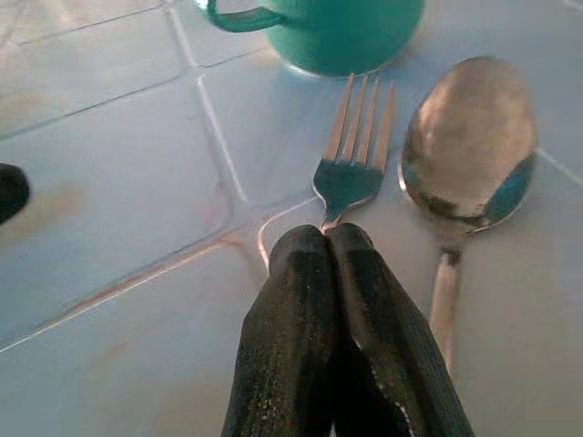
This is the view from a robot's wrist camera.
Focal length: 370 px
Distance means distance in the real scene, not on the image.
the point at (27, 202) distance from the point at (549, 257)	6.4 inches
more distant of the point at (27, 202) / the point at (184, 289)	The point at (27, 202)
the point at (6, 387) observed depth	3.6 inches
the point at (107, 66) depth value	7.4 inches
